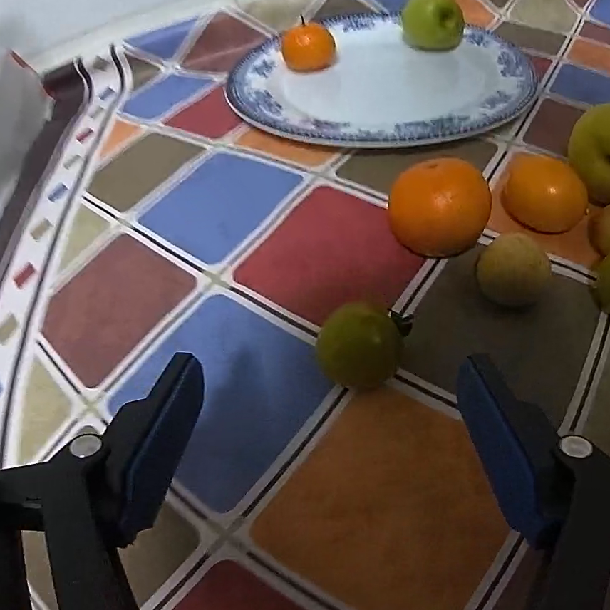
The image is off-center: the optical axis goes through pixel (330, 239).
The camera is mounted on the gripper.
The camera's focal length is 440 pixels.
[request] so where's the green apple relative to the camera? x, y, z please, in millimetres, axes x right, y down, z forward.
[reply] 78, -168, 291
